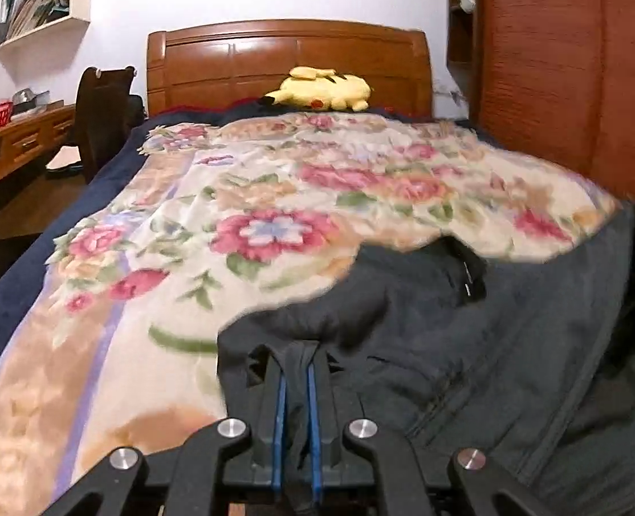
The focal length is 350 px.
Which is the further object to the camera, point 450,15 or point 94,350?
point 450,15

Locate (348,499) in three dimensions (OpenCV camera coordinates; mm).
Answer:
(7, 52, 63)

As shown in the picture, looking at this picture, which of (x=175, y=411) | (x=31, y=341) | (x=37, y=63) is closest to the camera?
(x=175, y=411)

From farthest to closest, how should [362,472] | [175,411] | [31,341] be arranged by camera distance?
[31,341] > [175,411] > [362,472]

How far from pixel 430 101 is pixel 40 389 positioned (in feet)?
6.628

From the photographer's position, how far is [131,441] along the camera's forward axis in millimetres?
234

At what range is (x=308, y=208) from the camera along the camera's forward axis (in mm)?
656

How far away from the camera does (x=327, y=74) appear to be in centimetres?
146.2

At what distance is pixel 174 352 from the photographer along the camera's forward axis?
33.0 centimetres

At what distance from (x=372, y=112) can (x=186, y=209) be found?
3.723ft

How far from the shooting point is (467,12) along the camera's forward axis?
4.406 ft

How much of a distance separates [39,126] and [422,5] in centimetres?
205.1

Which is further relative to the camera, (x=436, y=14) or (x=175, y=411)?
(x=436, y=14)

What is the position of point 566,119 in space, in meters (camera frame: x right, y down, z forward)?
(0.911, -0.508, 0.964)

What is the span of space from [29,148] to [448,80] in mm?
2209

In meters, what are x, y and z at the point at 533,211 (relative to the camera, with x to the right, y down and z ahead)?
(0.486, -0.106, 0.675)

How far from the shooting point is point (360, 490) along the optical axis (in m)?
0.062

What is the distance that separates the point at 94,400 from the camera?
0.265m

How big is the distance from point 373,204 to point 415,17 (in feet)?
5.254

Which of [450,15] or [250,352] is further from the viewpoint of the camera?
[450,15]

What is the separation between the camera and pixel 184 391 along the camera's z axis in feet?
0.943

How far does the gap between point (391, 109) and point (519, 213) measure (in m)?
1.215

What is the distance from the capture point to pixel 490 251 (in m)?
0.529
